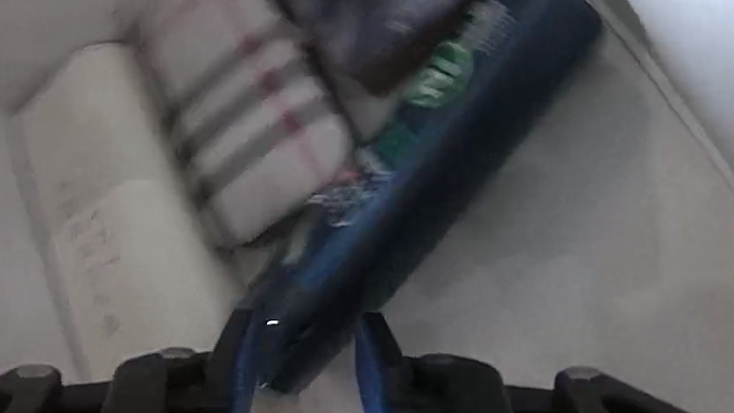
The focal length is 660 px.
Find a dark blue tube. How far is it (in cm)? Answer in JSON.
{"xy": [432, 142], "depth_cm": 16.9}
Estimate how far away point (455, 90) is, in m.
0.167
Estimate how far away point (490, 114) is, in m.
0.167
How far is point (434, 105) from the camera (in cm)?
16.9
